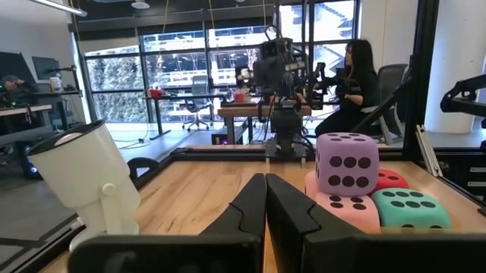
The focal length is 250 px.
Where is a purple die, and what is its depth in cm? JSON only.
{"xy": [346, 150], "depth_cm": 34.6}
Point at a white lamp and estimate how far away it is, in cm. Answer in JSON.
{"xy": [77, 158], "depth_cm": 33.3}
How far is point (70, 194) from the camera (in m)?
0.346
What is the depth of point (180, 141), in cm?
417.8
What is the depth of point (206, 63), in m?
4.391
